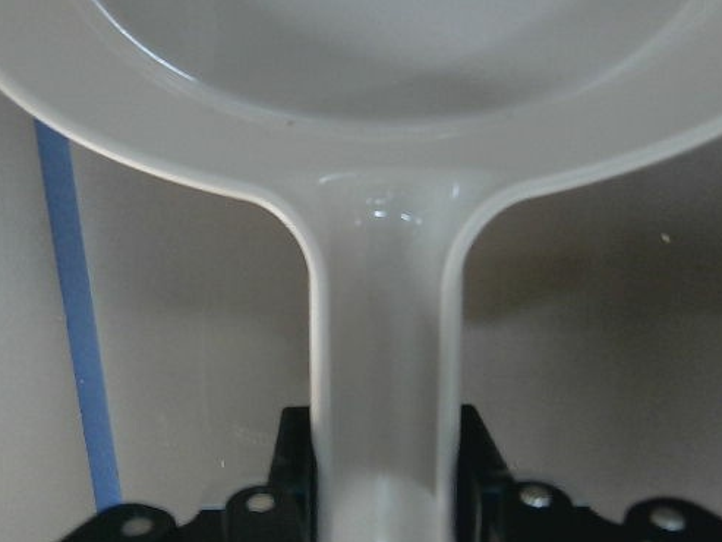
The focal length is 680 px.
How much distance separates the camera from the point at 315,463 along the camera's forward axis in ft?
0.446

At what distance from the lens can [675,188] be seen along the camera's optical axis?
193 mm

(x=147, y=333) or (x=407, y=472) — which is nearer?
(x=407, y=472)

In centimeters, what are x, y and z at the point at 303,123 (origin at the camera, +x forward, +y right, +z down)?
(16.9, -1.4, -3.6)

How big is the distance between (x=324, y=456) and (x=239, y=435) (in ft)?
0.266

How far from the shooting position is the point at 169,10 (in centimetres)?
16.4

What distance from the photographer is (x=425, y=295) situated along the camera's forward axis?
138 millimetres

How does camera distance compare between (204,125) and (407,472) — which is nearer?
(407,472)

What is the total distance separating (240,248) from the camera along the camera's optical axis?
0.201 m

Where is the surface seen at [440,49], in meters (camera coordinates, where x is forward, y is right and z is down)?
(0.167, 0.019, -0.054)

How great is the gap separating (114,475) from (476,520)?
142 mm

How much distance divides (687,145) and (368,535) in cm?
10.8

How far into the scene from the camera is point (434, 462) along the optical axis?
137 millimetres

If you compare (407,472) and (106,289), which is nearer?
(407,472)

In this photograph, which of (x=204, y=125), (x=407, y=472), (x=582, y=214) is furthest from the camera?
(x=582, y=214)

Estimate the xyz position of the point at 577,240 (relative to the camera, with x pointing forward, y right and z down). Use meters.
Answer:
(0.196, 0.061, -0.008)

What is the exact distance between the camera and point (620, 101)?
0.520 ft

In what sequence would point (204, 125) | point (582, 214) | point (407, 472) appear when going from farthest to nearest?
point (582, 214) > point (204, 125) > point (407, 472)

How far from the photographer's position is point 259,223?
0.200 m

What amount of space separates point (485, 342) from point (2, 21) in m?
0.149

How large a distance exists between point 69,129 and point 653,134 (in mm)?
128

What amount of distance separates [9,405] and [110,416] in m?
0.035

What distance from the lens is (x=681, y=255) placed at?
0.642ft
